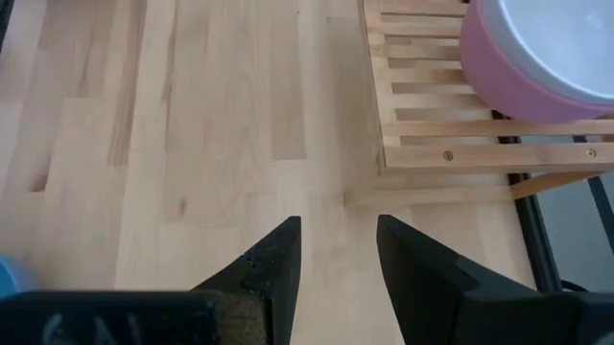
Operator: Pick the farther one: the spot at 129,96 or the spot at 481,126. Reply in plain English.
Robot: I think the spot at 129,96.
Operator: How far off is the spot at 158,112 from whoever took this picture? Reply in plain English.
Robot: Maybe 426 mm.
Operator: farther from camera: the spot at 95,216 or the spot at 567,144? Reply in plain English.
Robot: The spot at 95,216 is farther.
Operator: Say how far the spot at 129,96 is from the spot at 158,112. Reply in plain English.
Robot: I'd say 49 mm.
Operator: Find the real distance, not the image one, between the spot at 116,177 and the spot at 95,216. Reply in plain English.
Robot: They're about 52 mm apart.
